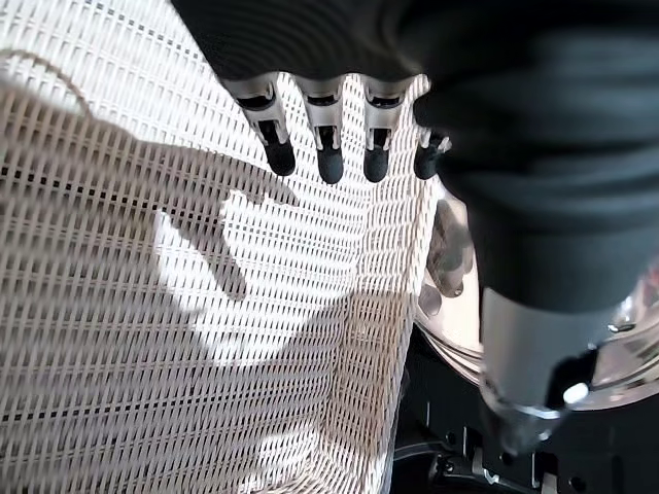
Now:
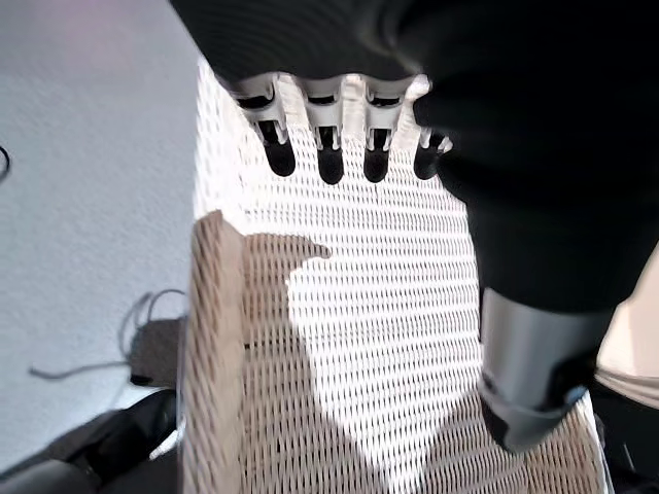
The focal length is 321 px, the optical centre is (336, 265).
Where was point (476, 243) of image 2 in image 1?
on the gripper
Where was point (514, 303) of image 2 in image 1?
on the gripper
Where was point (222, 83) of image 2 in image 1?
on the gripper
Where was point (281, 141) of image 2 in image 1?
on the gripper
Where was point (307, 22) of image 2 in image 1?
on the gripper
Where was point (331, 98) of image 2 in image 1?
on the gripper
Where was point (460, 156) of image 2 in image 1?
on the gripper
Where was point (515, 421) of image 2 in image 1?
on the gripper
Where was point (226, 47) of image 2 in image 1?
on the gripper
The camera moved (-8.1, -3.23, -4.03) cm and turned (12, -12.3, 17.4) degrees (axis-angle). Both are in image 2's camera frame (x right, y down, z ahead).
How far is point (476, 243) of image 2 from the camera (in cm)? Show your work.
Match in image 1: it moves with the camera, so can't triangulate
Depth by eye ≈ 7.3 cm
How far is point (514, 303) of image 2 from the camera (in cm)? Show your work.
Match in image 1: it moves with the camera, so can't triangulate
Depth by eye ≈ 7.4 cm
